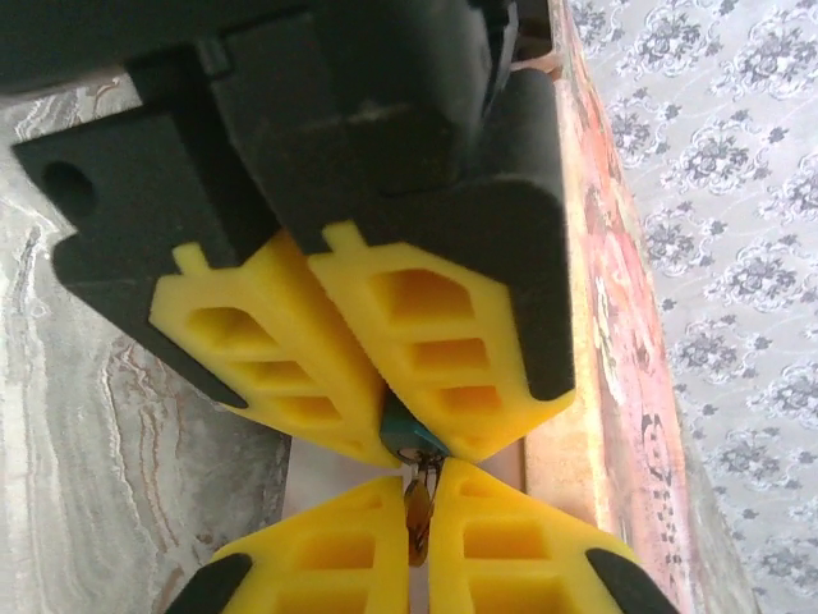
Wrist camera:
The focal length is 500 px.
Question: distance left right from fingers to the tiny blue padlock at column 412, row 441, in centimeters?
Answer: 0.1cm to the left.

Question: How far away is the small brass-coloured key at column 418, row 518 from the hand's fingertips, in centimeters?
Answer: 1.5cm.

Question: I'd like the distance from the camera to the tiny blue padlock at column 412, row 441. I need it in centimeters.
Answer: 8.0cm.

